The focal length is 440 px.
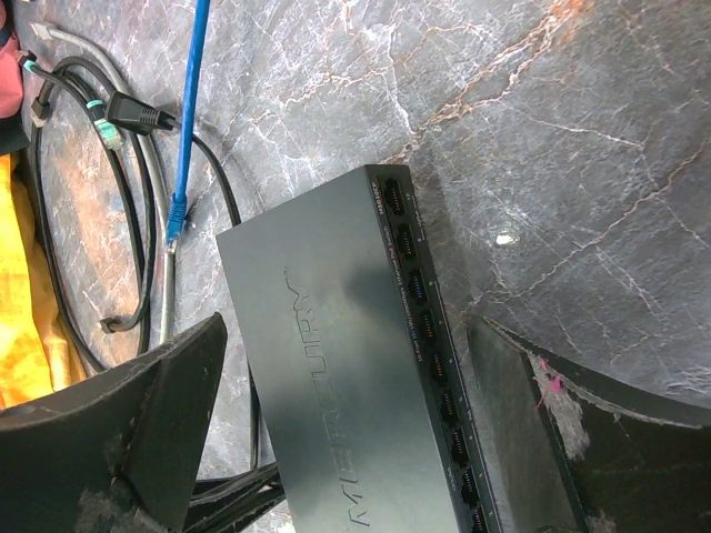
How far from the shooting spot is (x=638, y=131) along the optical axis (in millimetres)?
111

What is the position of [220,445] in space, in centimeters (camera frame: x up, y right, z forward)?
(-12.3, -9.2, 29.9)

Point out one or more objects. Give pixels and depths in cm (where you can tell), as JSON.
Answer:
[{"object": "switch", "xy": [344, 366], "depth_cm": 16.5}, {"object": "blue cable", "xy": [188, 112]}]

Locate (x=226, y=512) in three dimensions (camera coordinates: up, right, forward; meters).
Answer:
(-0.117, -0.061, 0.206)

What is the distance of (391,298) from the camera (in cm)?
14.4

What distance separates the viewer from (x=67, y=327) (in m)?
0.490

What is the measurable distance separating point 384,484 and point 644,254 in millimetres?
117

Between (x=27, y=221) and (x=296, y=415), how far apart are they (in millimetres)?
485

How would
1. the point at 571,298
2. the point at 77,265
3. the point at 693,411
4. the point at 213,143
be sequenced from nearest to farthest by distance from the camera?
the point at 693,411 → the point at 571,298 → the point at 213,143 → the point at 77,265

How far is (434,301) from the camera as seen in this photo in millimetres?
156

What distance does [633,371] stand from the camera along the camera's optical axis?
0.122 m

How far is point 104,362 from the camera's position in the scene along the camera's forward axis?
44.0 cm

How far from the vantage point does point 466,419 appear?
0.509 ft

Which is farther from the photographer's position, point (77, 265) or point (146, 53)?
point (77, 265)

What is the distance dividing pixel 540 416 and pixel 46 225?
0.561 m

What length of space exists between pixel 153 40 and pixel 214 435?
10.33 inches

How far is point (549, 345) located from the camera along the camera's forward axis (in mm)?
137

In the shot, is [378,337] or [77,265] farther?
[77,265]
